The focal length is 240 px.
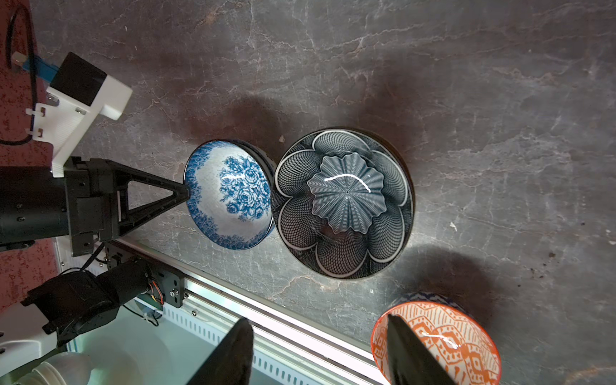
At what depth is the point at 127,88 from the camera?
0.743 ft

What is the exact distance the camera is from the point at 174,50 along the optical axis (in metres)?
0.341

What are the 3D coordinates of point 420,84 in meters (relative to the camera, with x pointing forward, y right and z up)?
(0.238, 0.113, 0.100)

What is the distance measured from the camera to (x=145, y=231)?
454 mm

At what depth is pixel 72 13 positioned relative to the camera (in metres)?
0.399

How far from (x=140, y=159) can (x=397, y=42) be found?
16.56 inches

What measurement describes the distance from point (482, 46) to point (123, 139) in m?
0.514

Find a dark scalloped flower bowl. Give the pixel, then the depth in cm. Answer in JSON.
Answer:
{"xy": [343, 204], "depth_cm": 23.1}

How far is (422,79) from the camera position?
236 mm

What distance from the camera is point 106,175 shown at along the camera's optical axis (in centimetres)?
22.2

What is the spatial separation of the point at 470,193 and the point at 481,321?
142mm

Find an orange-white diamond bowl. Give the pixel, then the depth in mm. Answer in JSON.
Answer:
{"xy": [449, 353], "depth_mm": 268}

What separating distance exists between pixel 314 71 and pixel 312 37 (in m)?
0.032

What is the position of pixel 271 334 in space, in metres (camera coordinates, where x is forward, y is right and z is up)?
(0.392, -0.059, -0.216)

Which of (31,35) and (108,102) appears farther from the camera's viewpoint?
(31,35)

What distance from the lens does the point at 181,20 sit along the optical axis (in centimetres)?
32.6

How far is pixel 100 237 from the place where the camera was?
0.743 feet

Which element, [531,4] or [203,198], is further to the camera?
[203,198]

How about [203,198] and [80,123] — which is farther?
[203,198]
